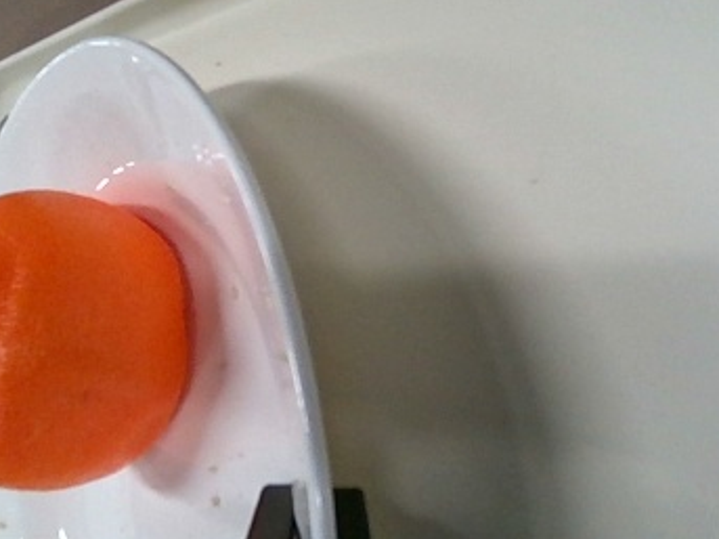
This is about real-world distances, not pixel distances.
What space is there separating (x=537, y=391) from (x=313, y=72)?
9.7 cm

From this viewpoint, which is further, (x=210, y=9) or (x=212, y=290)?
(x=210, y=9)

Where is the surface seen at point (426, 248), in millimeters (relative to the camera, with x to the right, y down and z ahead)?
(14, -4, 171)

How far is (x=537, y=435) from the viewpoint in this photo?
150 mm

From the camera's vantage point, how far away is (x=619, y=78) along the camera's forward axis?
5.49 inches

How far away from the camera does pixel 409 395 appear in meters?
0.174

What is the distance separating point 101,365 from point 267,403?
1.58 inches

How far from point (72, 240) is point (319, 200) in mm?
59

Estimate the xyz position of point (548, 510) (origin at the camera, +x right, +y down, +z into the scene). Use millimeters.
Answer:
(34, 44, 148)

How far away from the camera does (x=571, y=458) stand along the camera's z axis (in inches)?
5.69

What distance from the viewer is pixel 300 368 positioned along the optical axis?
12.4cm

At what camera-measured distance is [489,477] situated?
0.158m

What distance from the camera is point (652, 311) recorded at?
0.134 m

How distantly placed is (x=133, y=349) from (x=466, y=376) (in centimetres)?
8.3

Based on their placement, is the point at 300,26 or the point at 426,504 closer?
the point at 426,504

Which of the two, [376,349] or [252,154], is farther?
[252,154]

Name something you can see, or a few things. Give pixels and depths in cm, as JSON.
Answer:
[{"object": "plate", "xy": [120, 114], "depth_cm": 21.0}, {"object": "orange", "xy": [45, 345], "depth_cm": 18.4}, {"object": "tray", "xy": [705, 156], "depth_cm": 12.8}]

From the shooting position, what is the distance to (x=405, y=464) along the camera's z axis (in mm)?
174
